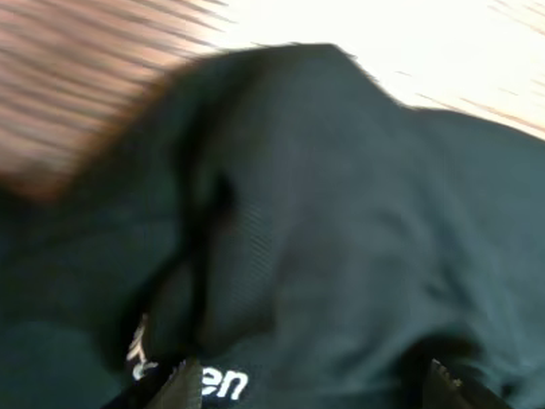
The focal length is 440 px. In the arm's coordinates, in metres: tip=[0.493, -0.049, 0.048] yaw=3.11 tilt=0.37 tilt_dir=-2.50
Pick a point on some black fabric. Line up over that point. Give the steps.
Black fabric: at (343, 234)
Going straight down, the gripper lands at: (269, 290)
Error right in the image ~ 0.027 m
Error up in the image ~ 0.016 m
Image right, in the arm's axes = (cos(yaw), sin(yaw)) = (cos(3.11), sin(3.11)) = (-1.000, 0.032)
Image up, in the arm's axes = (-sin(yaw), cos(yaw)) = (-0.032, -1.000)
Move = error right * image right + error up * image up = 0.027 * (-1.000, 0.032) + 0.016 * (-0.032, -1.000) = (-0.028, -0.015) m
Target = tip + move = (0.493, -0.049) + (-0.028, -0.015) = (0.465, -0.064) m
Distance to move = sqrt((-0.028)**2 + (-0.015)**2) = 0.032 m
Lined up to begin with (within 0.02 m)? 0.032 >= 0.02, so no
